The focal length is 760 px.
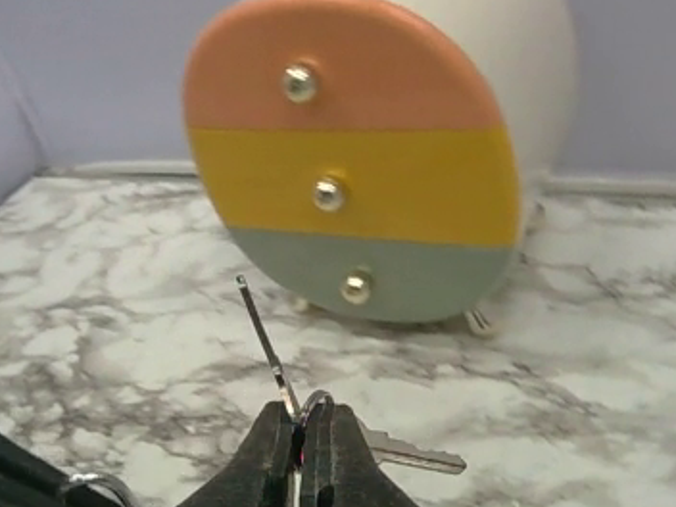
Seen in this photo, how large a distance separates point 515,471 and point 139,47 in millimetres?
593

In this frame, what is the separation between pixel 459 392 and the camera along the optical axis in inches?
19.80

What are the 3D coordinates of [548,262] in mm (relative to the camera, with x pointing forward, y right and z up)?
(586, 163, -7)

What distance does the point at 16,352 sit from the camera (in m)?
0.67

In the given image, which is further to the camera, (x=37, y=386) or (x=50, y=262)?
(x=50, y=262)

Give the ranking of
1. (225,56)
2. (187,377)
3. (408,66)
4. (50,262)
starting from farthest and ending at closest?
(50,262)
(187,377)
(225,56)
(408,66)

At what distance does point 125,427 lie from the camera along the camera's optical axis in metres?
0.56

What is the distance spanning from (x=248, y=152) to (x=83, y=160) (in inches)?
20.98

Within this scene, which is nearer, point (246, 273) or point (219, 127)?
point (219, 127)

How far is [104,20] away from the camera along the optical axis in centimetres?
80.4

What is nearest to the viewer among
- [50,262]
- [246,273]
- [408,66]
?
[408,66]

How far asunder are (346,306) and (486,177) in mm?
164

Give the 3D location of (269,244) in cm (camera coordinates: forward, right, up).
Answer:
(55.0, -4.9, 0.6)

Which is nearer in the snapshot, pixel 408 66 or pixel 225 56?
pixel 408 66

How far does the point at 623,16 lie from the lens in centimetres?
57.9

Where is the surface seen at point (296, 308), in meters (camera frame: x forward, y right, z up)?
(0.612, -0.033, -0.045)

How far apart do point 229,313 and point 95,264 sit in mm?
195

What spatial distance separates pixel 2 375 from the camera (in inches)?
25.44

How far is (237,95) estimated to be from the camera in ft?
1.56

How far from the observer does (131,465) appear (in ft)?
1.72

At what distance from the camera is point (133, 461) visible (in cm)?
52.7

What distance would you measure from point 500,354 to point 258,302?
215mm

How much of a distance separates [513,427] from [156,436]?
0.835ft
